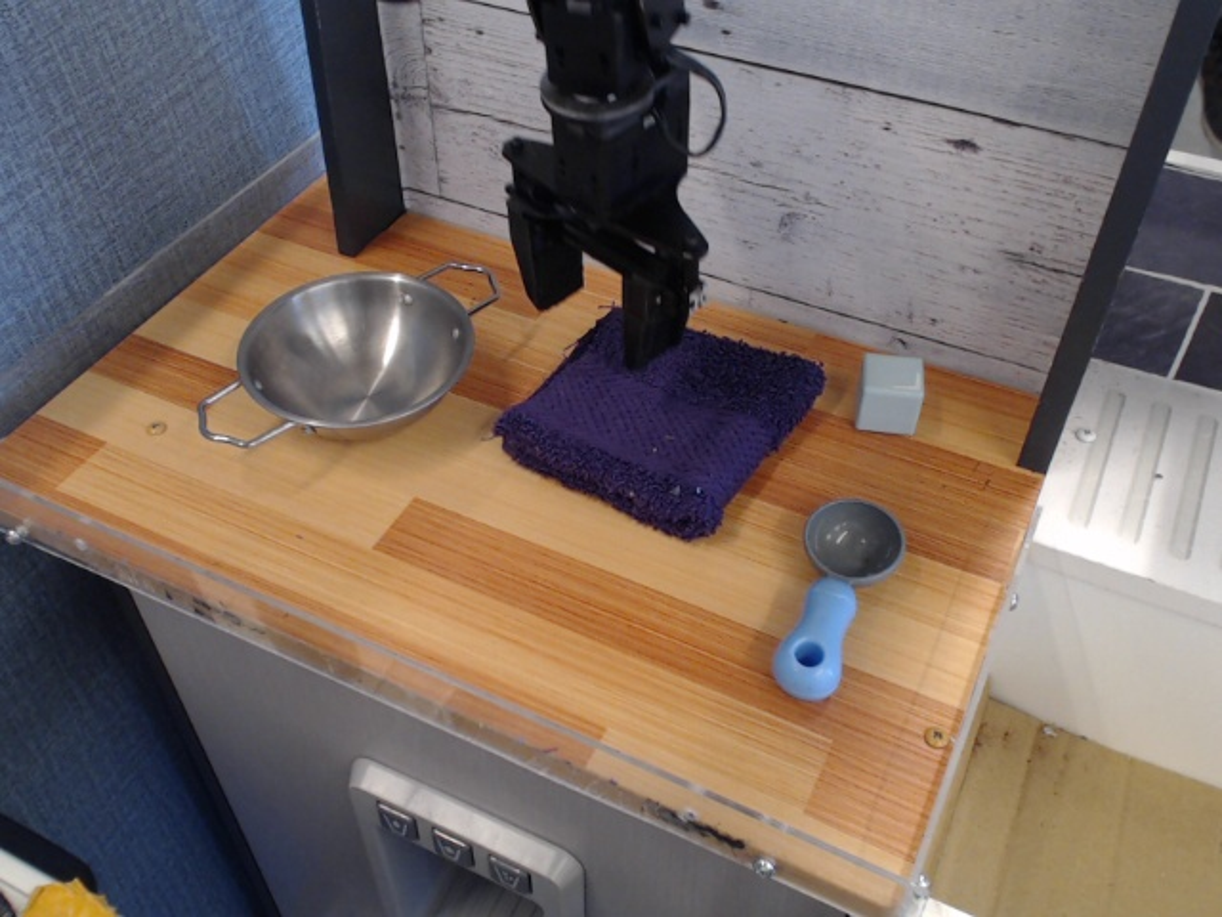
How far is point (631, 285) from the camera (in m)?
0.428
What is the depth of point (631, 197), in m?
0.427
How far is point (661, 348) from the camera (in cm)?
46.6
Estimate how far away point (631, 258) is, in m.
0.436
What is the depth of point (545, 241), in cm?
47.0
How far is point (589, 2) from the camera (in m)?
0.369
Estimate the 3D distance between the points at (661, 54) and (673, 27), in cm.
1.2
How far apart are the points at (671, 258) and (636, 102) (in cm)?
5.9
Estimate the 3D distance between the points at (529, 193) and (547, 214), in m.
0.011
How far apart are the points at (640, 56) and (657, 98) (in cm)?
2.1
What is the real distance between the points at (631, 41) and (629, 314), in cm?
10.1
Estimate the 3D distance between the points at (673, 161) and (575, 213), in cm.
4.2
